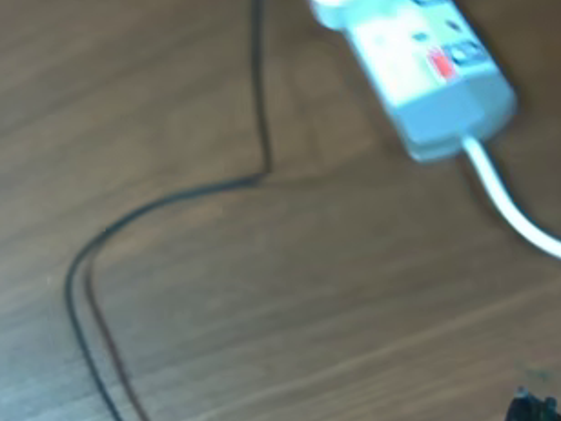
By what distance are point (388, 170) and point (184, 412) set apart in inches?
7.59

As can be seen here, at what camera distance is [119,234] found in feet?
1.341

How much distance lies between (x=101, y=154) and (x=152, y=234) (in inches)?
3.43

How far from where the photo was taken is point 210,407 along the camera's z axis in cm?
34.5

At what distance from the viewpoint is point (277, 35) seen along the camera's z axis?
443 mm

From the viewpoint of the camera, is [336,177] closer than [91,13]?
Yes

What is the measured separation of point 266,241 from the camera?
0.379m

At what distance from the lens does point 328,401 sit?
330 mm

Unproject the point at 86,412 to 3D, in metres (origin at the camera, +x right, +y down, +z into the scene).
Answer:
(-0.123, 0.128, 0.362)

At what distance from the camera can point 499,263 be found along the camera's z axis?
33.8 cm

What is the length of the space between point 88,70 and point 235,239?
215 mm

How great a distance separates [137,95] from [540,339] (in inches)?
12.70

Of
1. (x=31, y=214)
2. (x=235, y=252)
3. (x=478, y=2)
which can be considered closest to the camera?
(x=235, y=252)

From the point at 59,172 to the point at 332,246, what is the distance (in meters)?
0.225

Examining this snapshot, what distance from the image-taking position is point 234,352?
35.4 cm

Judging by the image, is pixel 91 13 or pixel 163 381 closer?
pixel 163 381

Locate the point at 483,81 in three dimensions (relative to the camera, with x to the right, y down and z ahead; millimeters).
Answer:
(118, -76, 361)

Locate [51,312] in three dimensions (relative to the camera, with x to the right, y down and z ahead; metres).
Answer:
(-0.159, 0.071, 0.397)

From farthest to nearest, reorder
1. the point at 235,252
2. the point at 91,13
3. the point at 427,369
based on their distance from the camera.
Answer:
the point at 91,13 > the point at 235,252 > the point at 427,369

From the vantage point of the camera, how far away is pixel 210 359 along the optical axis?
1.169 ft

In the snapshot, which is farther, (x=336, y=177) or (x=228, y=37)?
(x=228, y=37)

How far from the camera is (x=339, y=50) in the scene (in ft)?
1.388

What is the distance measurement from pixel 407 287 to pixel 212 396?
130mm
